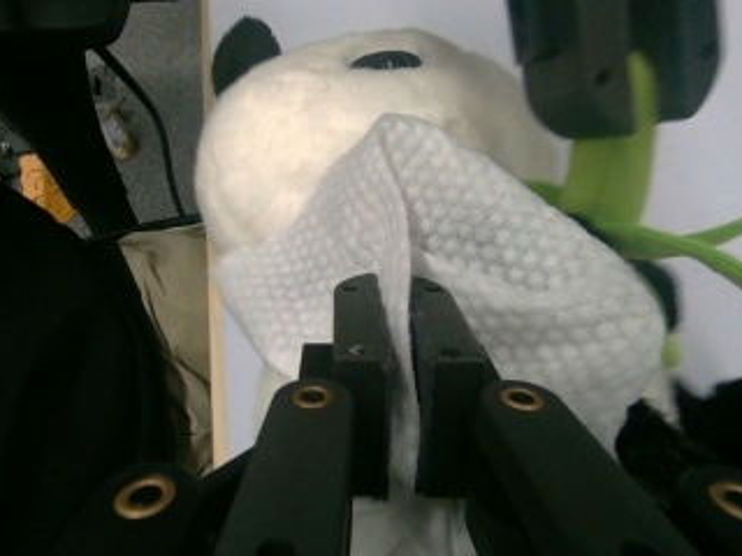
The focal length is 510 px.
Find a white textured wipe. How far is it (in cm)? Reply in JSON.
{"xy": [416, 211], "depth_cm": 12.2}
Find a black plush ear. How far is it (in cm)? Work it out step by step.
Pixel: (249, 47)
Opposite edges: (214, 66), (271, 29)
Apparent size = √((271 − 214)² + (66 − 29)²) = 68 px
Physical size ≈ 5.0 cm
Distance = focal length × physical size / apparent size = 510 × 5.0 / 68 = 37.5 cm
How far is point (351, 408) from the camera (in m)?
0.067
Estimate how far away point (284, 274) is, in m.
0.139
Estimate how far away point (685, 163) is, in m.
0.268
